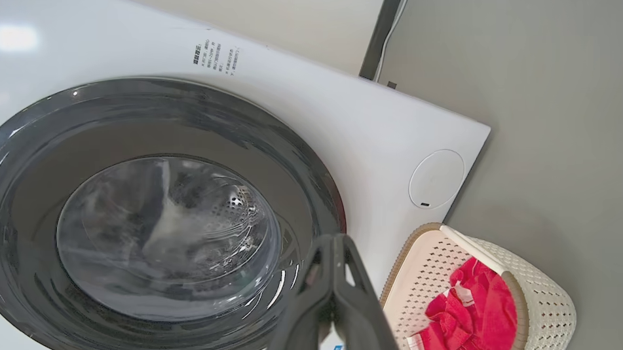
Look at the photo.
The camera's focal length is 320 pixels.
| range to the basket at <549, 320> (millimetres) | 328 |
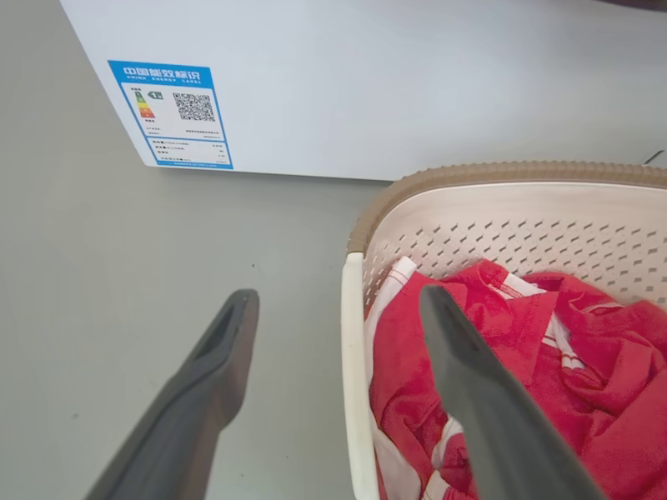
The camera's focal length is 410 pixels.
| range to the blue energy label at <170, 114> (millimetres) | 350 |
